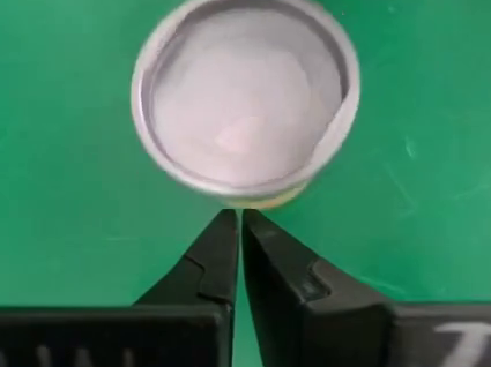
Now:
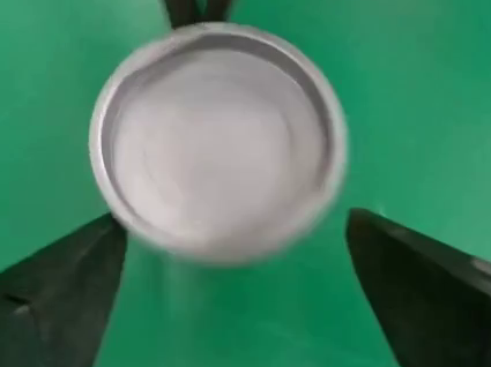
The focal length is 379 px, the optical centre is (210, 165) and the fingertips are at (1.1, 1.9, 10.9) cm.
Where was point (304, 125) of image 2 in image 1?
[320, 68]
